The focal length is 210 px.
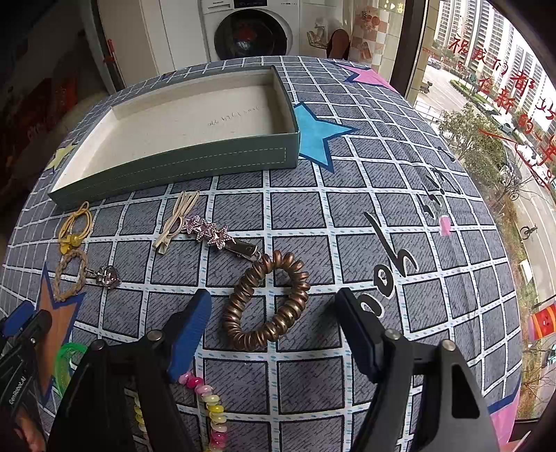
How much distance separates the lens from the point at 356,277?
0.128 metres

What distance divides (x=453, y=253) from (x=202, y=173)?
0.222 meters

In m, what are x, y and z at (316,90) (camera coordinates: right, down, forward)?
(0.066, -0.221, 0.262)

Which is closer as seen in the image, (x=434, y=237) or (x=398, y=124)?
(x=434, y=237)

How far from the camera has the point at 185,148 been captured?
0.142m

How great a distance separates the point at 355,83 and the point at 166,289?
1.341ft

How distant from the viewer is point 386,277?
0.126m

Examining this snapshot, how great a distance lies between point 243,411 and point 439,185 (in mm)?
250

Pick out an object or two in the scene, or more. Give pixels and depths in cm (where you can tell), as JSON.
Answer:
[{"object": "spiral hair tie", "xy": [268, 303]}, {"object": "light blue star", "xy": [319, 135], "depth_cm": 19.9}]

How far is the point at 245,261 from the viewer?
137 millimetres

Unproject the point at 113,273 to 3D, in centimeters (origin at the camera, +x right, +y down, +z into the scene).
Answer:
(-12.1, 2.7, 12.9)

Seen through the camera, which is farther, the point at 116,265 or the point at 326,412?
the point at 116,265

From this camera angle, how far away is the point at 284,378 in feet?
0.330

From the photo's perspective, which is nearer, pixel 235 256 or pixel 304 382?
pixel 304 382

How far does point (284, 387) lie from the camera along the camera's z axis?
0.322 ft

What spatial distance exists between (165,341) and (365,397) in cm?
11.3

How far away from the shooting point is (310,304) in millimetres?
121

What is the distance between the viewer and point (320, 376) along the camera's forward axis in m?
0.100
